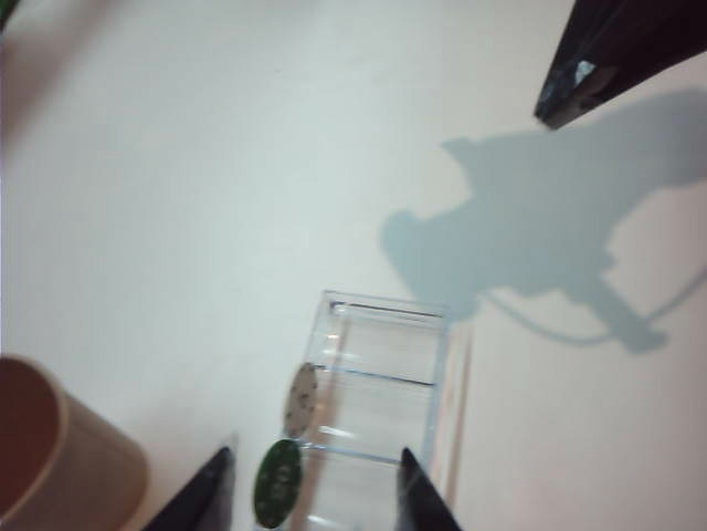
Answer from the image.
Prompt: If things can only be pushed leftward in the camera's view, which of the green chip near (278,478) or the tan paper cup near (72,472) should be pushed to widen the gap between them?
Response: the tan paper cup

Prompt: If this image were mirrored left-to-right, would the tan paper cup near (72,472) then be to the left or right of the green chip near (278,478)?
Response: right

